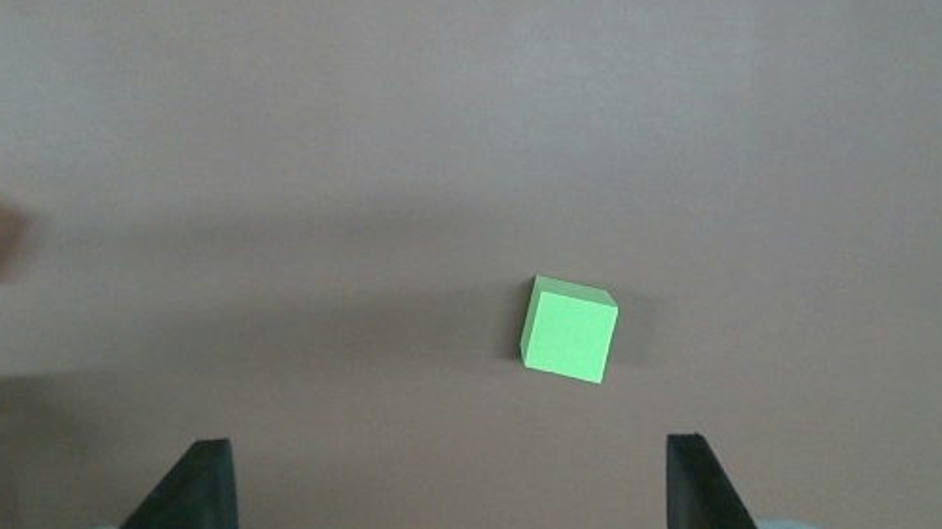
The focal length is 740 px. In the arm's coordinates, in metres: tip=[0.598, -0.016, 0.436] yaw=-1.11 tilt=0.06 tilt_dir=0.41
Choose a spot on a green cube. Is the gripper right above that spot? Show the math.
Green cube: at (569, 330)
Going straight down, the gripper lands at: (481, 224)
Gap right in the image ≈ 0.066 m
Gap up in the image ≈ -0.074 m
Image right, in the arm's axes = (cos(yaw), sin(yaw)) = (cos(-1.11), sin(-1.11)) = (0.445, -0.896)
Image up, in the arm's axes = (-sin(yaw), cos(yaw)) = (0.896, 0.445)
Move = gap right × image right + gap up × image up = 0.066 × (0.445, -0.896) + (-0.074) × (0.896, 0.445) = (-0.037, -0.092) m
Goal = tip + move = (0.598, -0.016) + (-0.037, -0.092) = (0.561, -0.108) m
Distance to move = √((-0.037)² + (-0.092)²) = 0.099 m
Lined up (within 0.02 m)? 0.099 ≥ 0.02, so no
